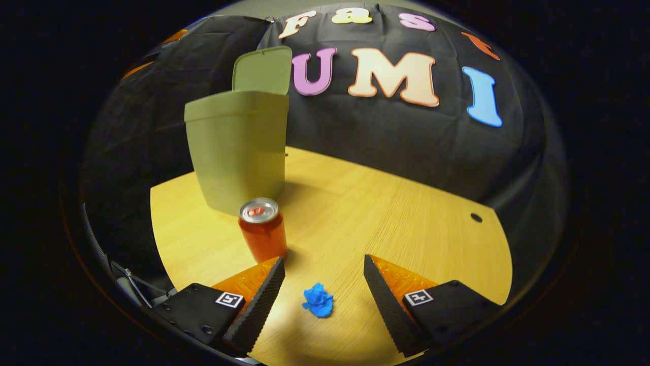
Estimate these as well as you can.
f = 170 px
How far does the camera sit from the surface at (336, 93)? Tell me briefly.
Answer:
From where the picture was taken, the surface at (336, 93) is about 60 cm away.
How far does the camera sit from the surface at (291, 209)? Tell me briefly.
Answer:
From where the picture was taken, the surface at (291, 209) is about 38 cm away.
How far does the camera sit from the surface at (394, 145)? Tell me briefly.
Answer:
From where the picture was taken, the surface at (394, 145) is about 58 cm away.
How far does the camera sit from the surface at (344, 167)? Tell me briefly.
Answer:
From where the picture was taken, the surface at (344, 167) is about 66 cm away.
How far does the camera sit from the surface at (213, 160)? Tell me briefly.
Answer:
From where the picture was taken, the surface at (213, 160) is about 25 cm away.
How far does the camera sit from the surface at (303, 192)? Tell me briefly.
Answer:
From where the picture was taken, the surface at (303, 192) is about 45 cm away.
